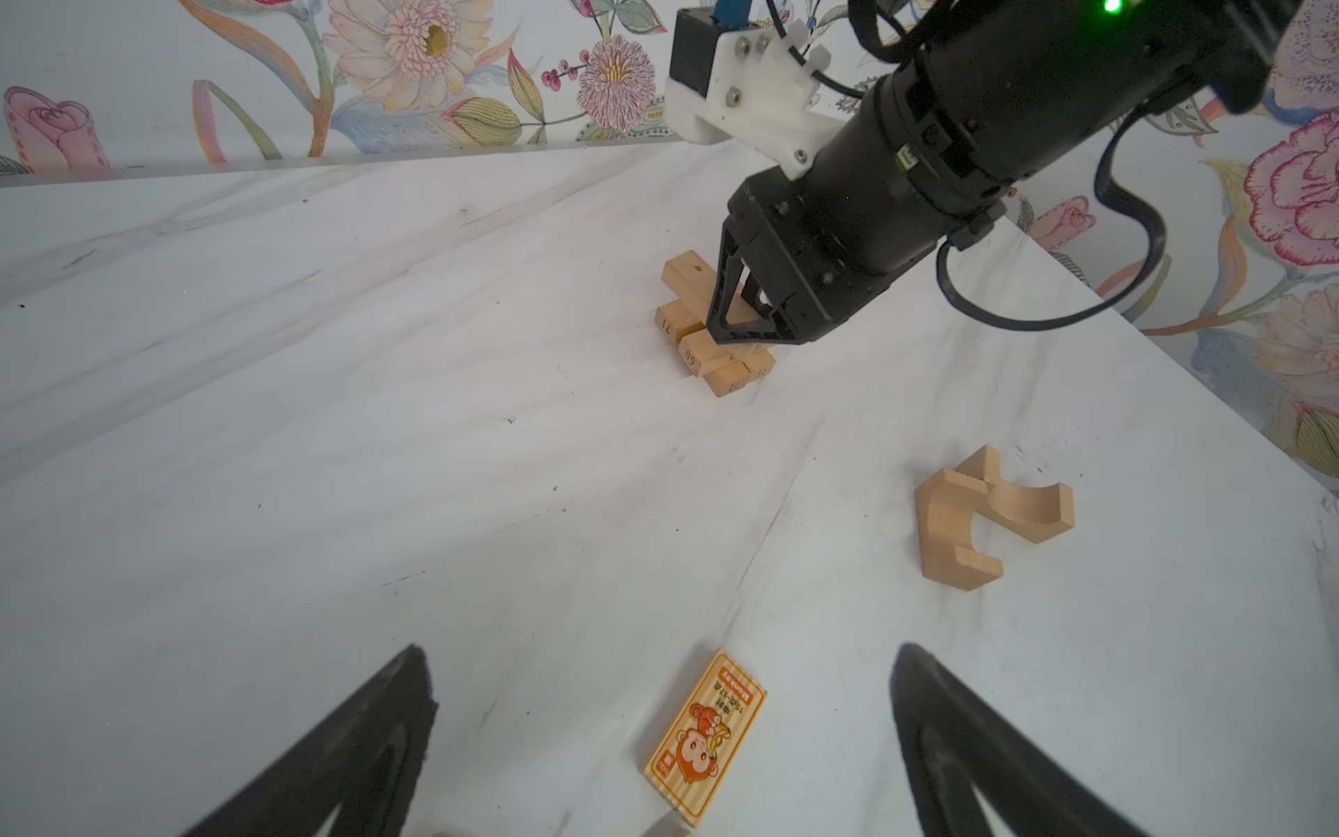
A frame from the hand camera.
If a crop mistakenly cut the bare block located at <950, 495> out of the photo, which half was removed, right or left? right
If I drag the monkey-printed block located at <690, 759> straight toward the bare block located at <950, 495>, which way does it move in the image, right or left? right
